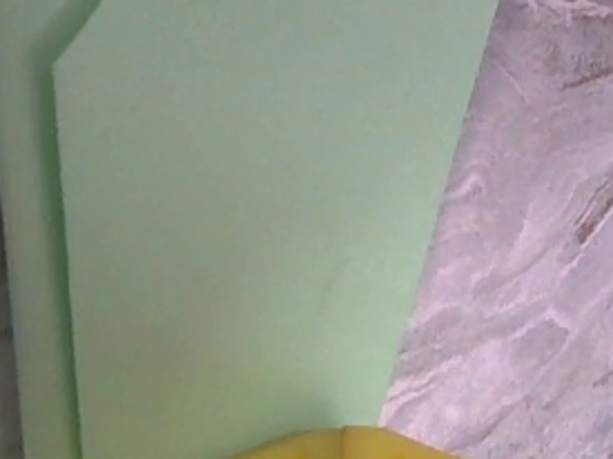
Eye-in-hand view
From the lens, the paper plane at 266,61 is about 7.8 centimeters away.
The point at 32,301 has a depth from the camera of 7.0 centimeters.
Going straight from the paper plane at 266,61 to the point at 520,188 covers 4.8 centimeters.
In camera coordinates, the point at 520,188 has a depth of 11.3 centimeters.
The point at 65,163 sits 6.9 centimeters from the camera.
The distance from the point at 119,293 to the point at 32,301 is 0.7 centimeters.
